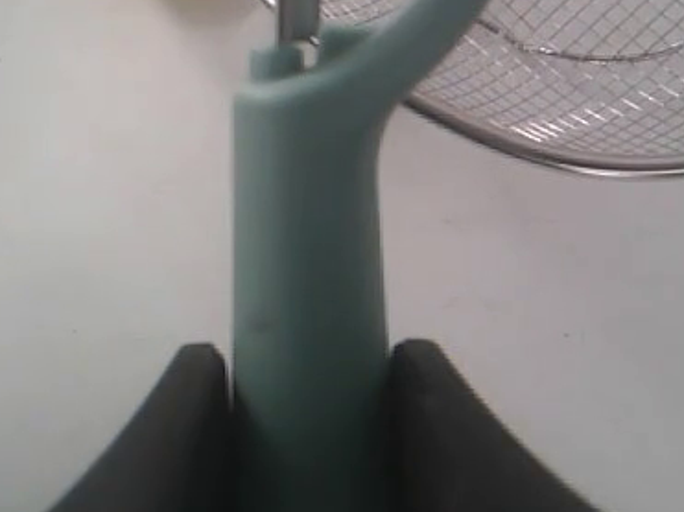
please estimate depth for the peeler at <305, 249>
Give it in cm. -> About 10 cm
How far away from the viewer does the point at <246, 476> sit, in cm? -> About 10 cm
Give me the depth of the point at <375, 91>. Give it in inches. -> About 4 in
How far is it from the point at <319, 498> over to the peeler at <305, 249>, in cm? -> About 3 cm
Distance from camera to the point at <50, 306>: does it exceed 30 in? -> No
